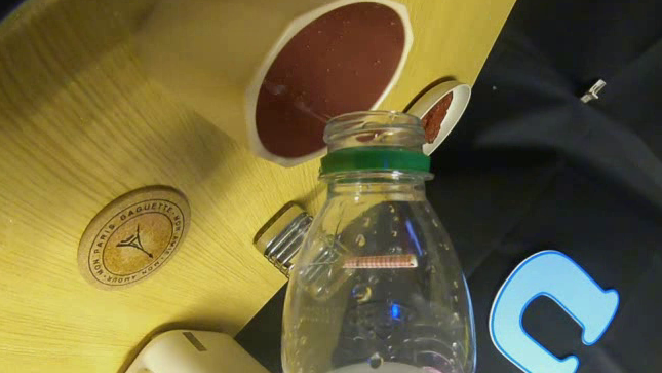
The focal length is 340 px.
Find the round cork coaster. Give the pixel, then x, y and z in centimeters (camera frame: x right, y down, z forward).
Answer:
(133, 237), at (-14.3, 3.1, 21.1)

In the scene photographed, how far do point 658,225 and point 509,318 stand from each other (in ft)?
1.960

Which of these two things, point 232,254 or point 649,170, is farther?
point 649,170

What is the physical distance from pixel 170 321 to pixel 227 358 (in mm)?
81

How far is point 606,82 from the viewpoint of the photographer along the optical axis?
2.097 feet

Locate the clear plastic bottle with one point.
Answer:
(376, 320)

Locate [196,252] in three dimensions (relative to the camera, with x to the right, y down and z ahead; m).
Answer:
(-0.125, 0.061, 0.289)

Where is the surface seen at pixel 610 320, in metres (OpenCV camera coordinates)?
(0.629, 0.303, 0.508)

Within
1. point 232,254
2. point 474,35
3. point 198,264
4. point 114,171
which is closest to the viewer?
point 114,171

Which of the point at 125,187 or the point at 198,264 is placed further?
the point at 198,264

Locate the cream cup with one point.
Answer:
[278,63]

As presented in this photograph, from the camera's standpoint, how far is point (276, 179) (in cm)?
33.6

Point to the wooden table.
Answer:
[27, 144]

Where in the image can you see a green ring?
(376, 160)

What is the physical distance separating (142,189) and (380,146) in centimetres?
17.3

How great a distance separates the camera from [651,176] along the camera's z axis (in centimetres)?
64.6

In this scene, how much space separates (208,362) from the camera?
0.266 m

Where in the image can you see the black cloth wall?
[641,144]

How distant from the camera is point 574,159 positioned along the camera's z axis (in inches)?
28.28

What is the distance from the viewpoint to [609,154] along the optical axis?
702 millimetres

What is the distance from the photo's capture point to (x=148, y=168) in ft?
0.644

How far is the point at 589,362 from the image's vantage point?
0.470 m
